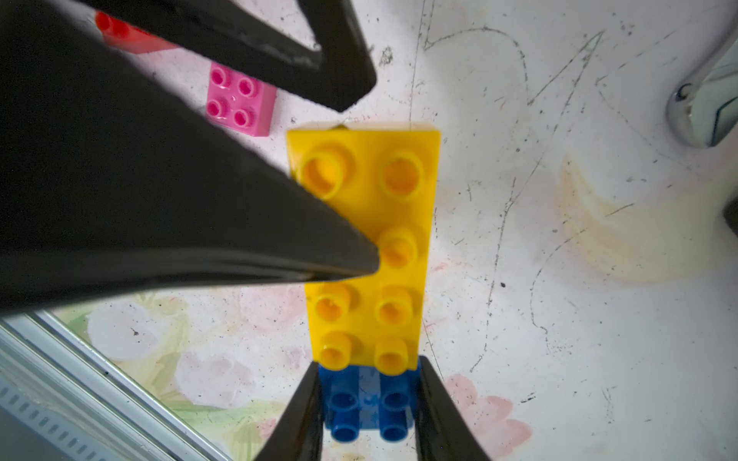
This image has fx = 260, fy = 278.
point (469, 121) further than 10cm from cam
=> Yes.
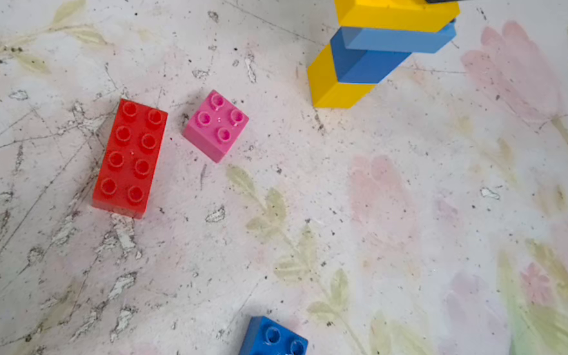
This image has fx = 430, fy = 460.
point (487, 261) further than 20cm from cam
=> Yes.
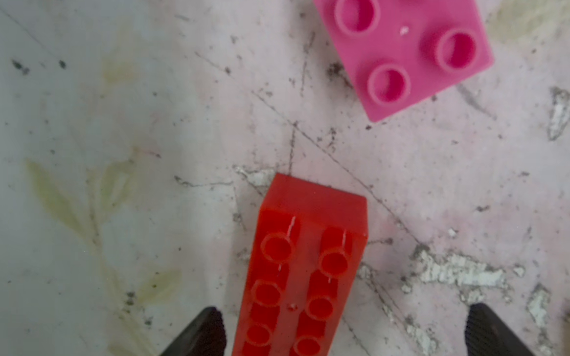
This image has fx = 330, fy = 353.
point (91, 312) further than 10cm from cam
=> Yes.
